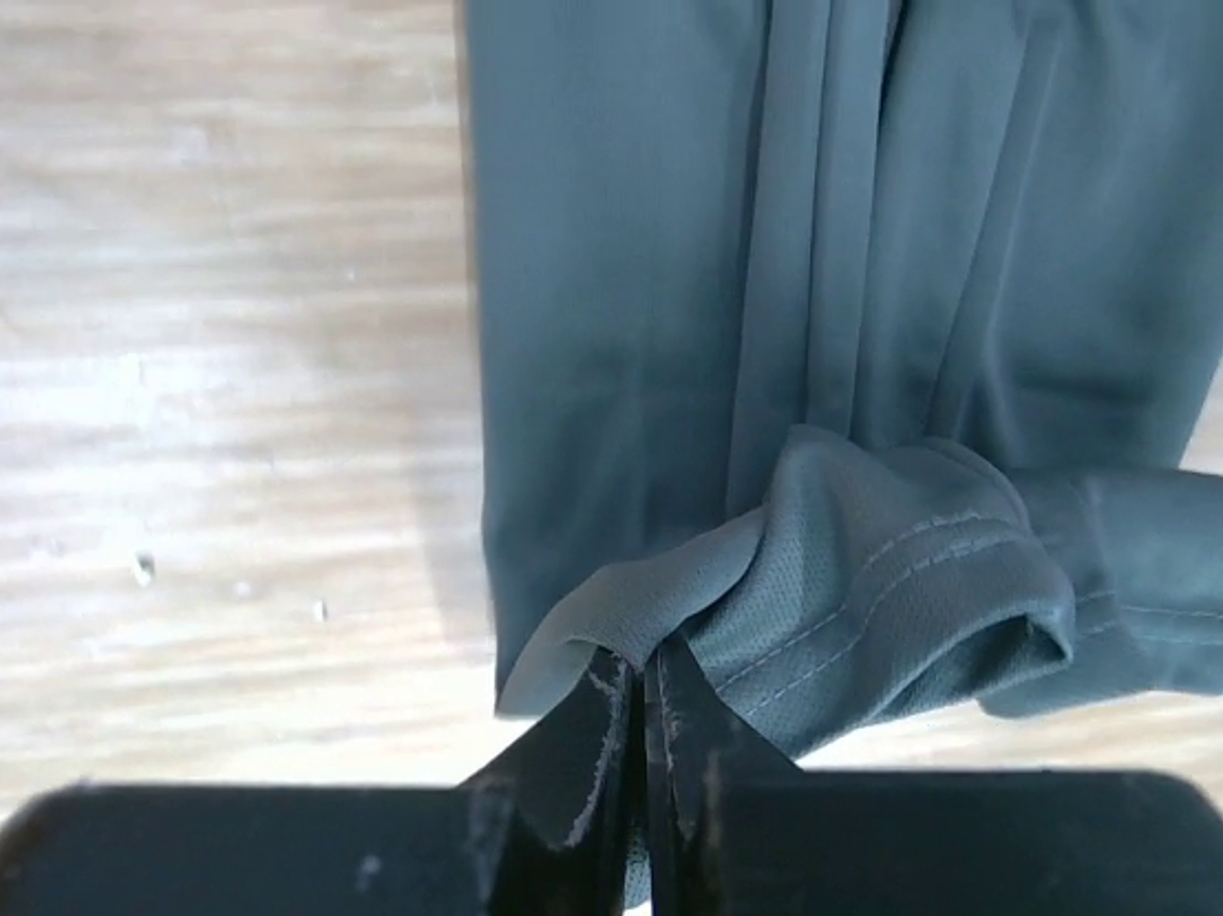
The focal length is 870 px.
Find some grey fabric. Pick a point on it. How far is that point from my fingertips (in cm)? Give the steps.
Where the fingertips would meet: at (644, 641), depth ~ 14.9 cm
Grey fabric: at (886, 226), depth ~ 21.3 cm
Ahead = object depth - fingertip depth = 21.3 - 14.9 = 6.4 cm
Right of the fingertips ~ 5.8 cm
Down from the fingertips ~ -9.4 cm
Total distance = sqrt(ahead**2 + right**2 + down**2) = sqrt(6.4**2 + 5.8**2 + (-9.4)**2) = 12.8 cm
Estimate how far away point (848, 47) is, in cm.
19.4
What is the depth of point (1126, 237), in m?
0.229
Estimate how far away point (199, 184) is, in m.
0.189
